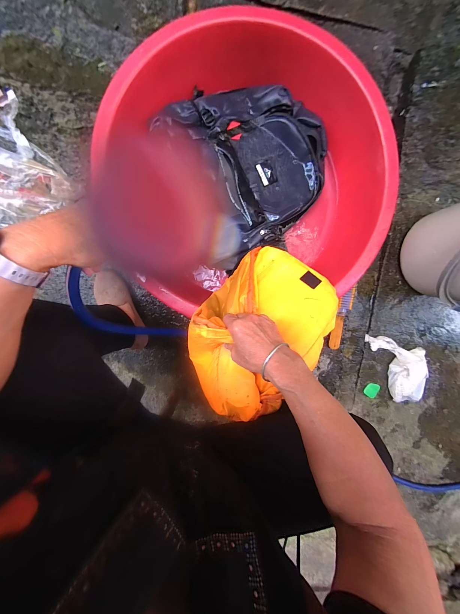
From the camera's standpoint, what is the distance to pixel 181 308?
0.515 metres

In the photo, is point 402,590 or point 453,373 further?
point 453,373

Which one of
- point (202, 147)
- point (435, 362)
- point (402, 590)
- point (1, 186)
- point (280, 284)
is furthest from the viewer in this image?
point (435, 362)

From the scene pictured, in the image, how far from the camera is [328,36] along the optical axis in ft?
1.634

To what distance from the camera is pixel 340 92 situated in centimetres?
53.7

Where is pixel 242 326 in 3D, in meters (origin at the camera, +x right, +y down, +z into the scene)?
(0.018, 0.030, 0.344)

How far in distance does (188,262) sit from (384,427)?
0.825 metres

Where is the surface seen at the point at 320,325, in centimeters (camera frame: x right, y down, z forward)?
(18.2, 3.7, 46.0)

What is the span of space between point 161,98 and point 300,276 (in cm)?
52.6

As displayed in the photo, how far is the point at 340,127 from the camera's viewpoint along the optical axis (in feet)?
1.931

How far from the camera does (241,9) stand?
489 millimetres

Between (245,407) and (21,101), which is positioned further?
(21,101)

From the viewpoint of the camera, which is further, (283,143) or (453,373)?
(453,373)

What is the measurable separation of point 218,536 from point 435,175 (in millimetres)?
1006

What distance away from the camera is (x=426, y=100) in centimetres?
66.4

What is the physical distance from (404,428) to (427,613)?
2.380 feet

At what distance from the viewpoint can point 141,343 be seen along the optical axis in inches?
25.46

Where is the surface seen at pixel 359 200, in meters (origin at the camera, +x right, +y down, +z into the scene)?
(0.342, -0.281, 0.604)

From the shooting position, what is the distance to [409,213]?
663mm

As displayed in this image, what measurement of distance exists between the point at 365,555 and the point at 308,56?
2.842ft

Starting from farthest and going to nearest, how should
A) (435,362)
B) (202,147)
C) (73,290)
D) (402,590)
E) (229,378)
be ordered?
(435,362) > (202,147) > (229,378) > (73,290) > (402,590)

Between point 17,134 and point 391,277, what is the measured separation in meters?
1.126

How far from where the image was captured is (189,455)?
30.1 cm
